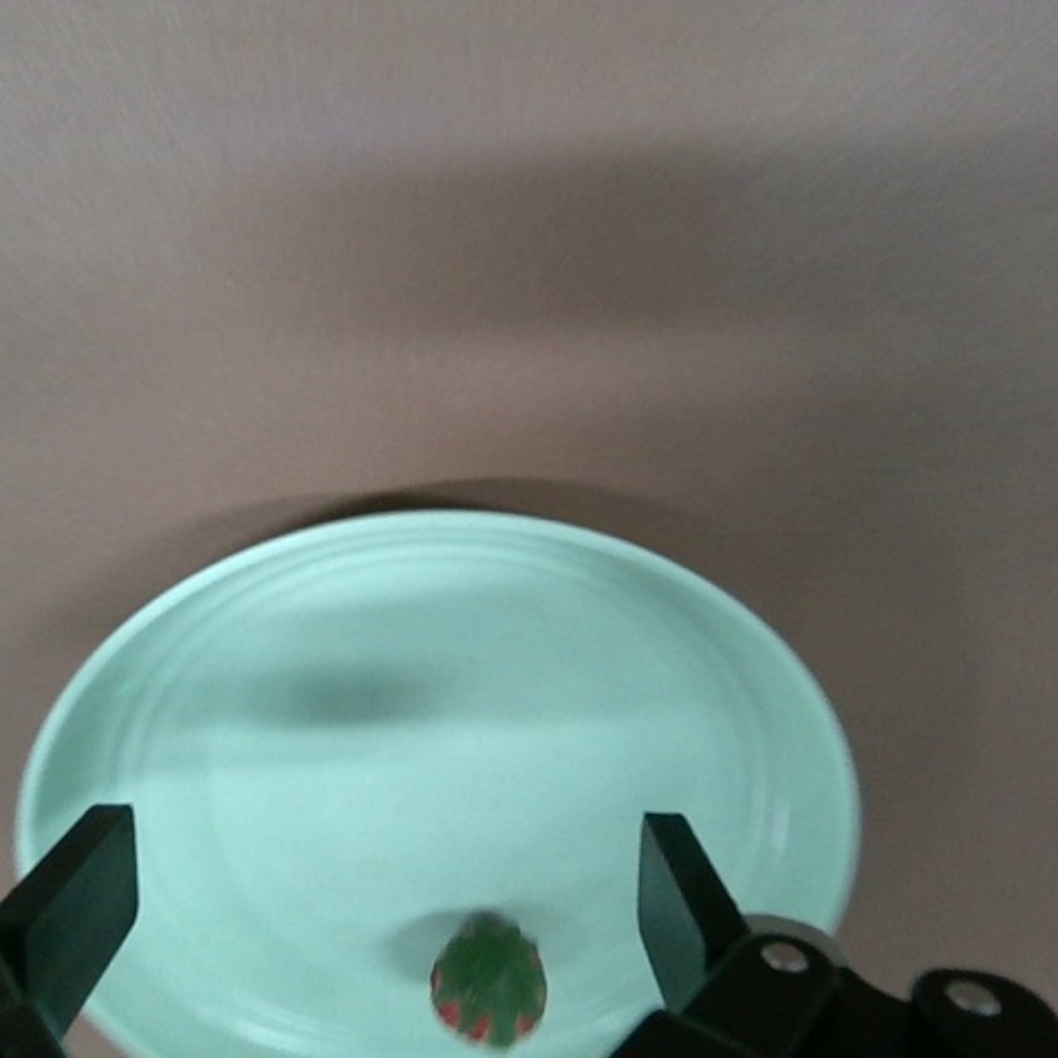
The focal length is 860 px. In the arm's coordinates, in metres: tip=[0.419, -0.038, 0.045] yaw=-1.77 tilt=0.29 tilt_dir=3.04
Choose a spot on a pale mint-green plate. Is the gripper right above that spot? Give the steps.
Pale mint-green plate: pixel (389, 726)
Spot straight below the gripper: (394, 713)
Error right in the image ≈ -0.002 m
Error up in the image ≈ -0.004 m
Image right, in the arm's axes = (cos(yaw), sin(yaw)) = (cos(-1.77), sin(-1.77)) = (-0.198, -0.980)
Image up, in the arm's axes = (-sin(yaw), cos(yaw)) = (0.980, -0.198)
Move = error right · image right + error up · image up = -0.002 · (-0.198, -0.980) + (-0.004) · (0.980, -0.198) = (-0.004, 0.003) m
Goal = tip + move = (0.419, -0.038) + (-0.004, 0.003) = (0.415, -0.035) m
Distance to move = √((-0.004)² + 0.003²) = 0.005 m
Lined up (within 0.02 m)? 0.005 < 0.02, so yes
